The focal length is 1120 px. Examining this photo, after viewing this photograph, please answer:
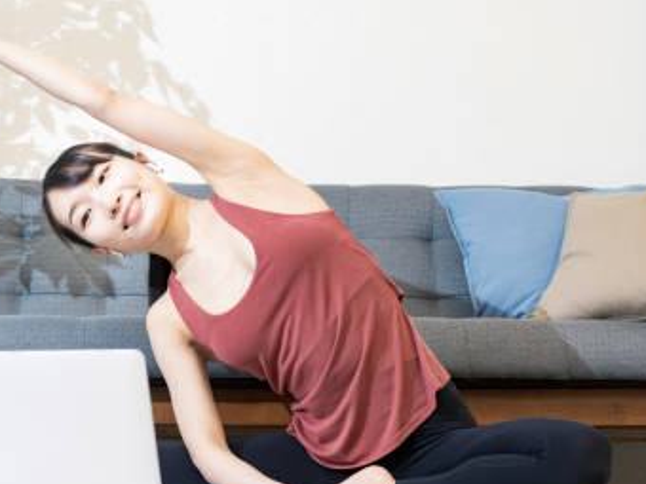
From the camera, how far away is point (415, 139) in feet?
11.0

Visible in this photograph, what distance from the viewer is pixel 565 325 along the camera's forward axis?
8.03 ft

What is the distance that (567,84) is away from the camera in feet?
11.1

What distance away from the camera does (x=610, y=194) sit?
9.33 feet

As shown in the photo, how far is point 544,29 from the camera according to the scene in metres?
3.42

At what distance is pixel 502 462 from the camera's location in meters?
1.68

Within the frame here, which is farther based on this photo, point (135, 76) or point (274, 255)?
point (135, 76)

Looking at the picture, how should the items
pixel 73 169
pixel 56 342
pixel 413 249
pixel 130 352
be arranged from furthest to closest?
pixel 413 249 → pixel 56 342 → pixel 73 169 → pixel 130 352

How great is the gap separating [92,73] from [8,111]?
26 cm

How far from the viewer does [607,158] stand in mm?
3363

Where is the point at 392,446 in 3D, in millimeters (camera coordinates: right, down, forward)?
(113, 334, 1823)

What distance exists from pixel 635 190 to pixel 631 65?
66 centimetres

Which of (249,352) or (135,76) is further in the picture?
(135,76)

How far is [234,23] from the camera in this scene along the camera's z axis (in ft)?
11.0

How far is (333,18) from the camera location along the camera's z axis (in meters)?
3.38

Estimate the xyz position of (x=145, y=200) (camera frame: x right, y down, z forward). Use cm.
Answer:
(-28, -7, 178)

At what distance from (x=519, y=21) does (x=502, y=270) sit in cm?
94

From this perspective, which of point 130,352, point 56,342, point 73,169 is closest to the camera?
point 130,352

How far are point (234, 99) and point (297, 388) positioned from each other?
1.60m

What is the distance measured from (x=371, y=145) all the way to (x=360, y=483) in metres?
1.73

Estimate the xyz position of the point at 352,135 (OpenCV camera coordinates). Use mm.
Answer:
(88, -318, 3337)

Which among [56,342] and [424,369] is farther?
[56,342]

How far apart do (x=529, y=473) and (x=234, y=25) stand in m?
2.04
